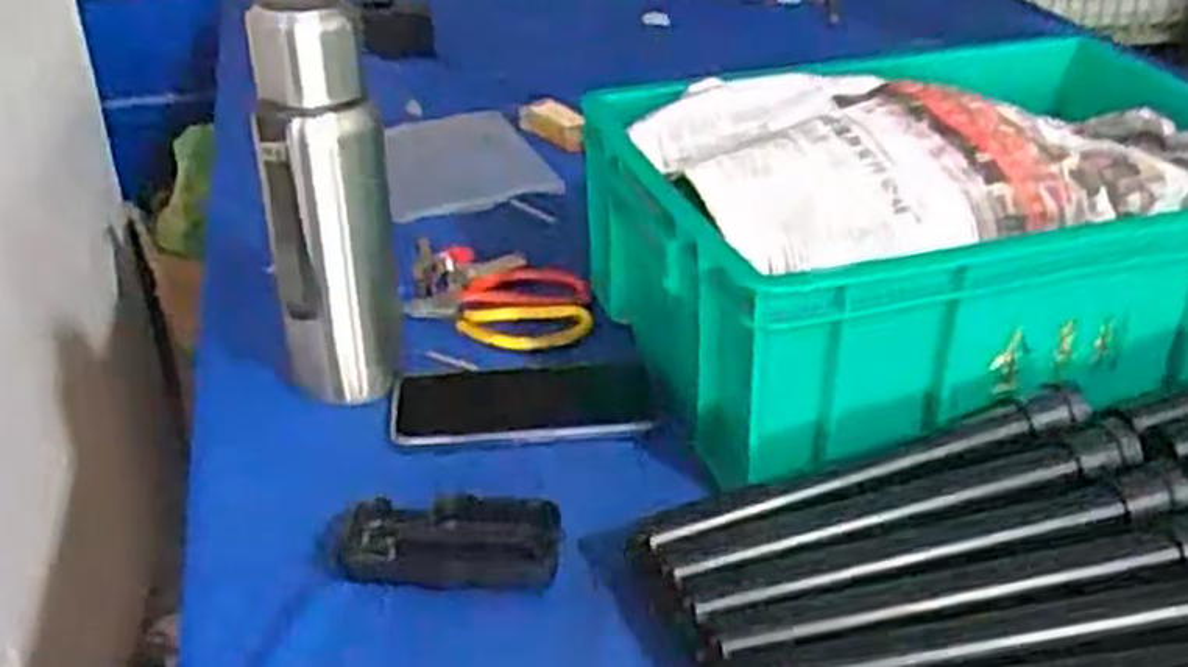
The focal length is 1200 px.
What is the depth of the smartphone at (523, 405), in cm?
73.5
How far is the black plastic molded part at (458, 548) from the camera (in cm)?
62.9
